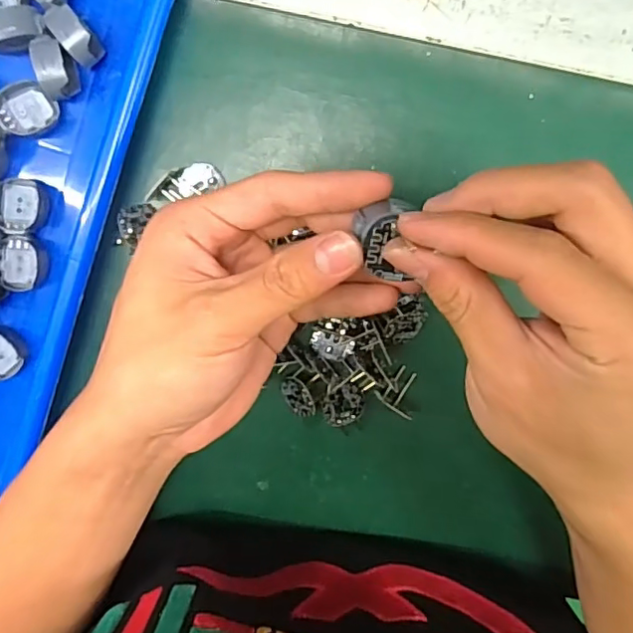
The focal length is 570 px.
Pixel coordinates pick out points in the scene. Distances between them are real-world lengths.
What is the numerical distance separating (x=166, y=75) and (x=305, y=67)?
0.073m

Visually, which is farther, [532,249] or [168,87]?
[168,87]

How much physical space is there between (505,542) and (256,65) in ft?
0.999

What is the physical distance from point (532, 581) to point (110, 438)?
0.255 meters

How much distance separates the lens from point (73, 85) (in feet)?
0.933

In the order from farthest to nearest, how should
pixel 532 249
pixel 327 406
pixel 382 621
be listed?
pixel 327 406
pixel 382 621
pixel 532 249

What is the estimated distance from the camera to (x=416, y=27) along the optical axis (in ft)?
0.929

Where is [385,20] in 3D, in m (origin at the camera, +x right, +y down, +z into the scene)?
(0.036, -0.155, 0.283)

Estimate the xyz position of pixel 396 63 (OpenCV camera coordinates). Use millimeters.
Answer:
(42, -134, 288)

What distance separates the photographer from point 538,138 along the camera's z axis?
30.2 centimetres

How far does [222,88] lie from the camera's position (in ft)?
0.968

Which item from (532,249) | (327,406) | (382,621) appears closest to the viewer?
(532,249)

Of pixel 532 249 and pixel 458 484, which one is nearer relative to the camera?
pixel 532 249

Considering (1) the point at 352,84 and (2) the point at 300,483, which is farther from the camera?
(2) the point at 300,483

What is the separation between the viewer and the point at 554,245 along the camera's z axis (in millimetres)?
160

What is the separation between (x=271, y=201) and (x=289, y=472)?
0.188 meters

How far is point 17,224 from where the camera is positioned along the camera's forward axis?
0.974ft

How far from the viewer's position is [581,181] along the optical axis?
0.533 feet

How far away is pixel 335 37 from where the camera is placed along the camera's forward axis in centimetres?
28.7

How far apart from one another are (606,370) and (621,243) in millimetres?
38

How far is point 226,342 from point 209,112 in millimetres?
155

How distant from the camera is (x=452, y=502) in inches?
13.45

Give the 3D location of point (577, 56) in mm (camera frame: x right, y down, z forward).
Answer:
(139, -138, 286)
